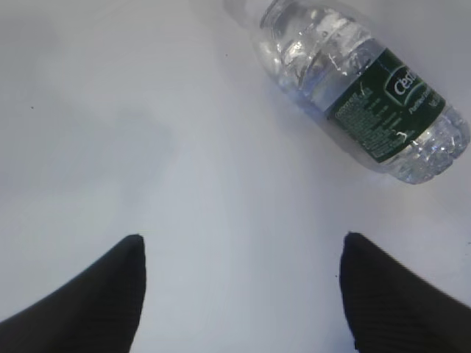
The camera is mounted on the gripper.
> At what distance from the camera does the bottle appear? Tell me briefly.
Roughly 23.3 cm.
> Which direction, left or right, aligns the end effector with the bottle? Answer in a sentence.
For the bottle, it's right.
